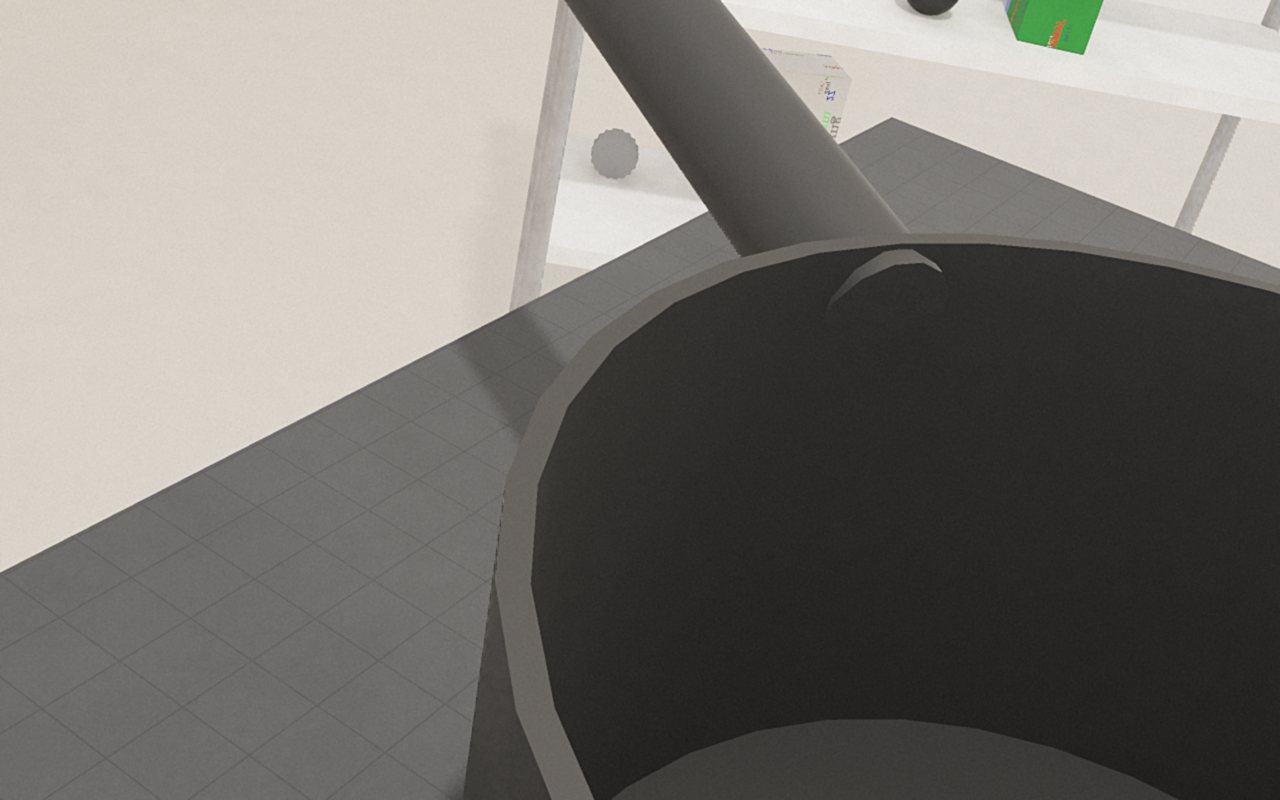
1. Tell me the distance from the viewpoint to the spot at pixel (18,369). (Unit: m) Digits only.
1.842
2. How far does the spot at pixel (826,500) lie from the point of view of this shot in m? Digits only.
0.215
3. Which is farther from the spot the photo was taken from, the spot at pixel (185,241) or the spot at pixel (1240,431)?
spot at pixel (185,241)
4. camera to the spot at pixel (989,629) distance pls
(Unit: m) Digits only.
0.239
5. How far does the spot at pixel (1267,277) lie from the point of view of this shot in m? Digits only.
0.465
